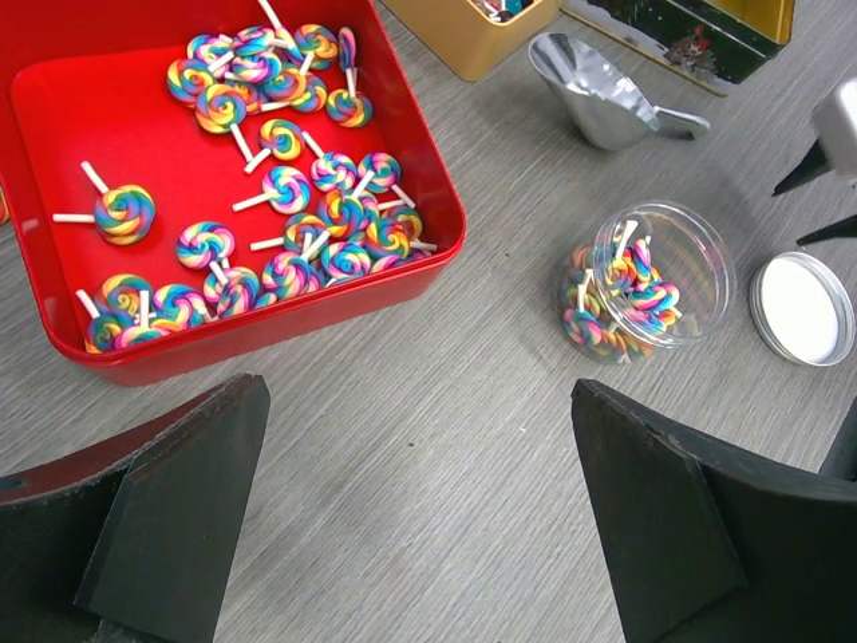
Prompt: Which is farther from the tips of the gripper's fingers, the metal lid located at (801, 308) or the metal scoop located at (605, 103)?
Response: metal lid

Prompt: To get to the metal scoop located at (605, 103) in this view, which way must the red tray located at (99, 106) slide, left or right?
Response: right

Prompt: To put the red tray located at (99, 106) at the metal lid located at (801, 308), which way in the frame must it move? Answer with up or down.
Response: down

